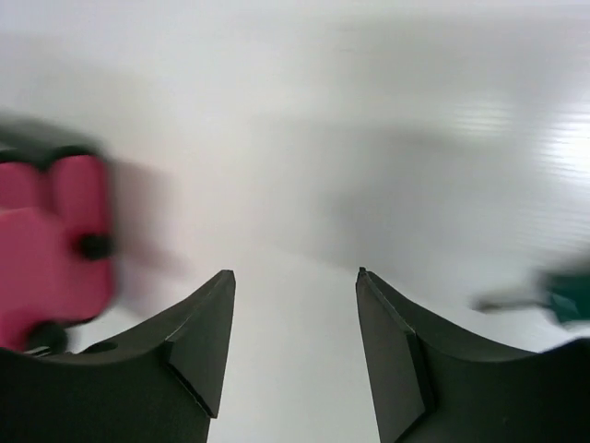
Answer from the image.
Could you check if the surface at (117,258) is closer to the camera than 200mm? no
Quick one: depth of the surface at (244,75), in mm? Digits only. 256
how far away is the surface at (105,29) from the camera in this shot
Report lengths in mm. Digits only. 315
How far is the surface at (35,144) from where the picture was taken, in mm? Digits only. 342
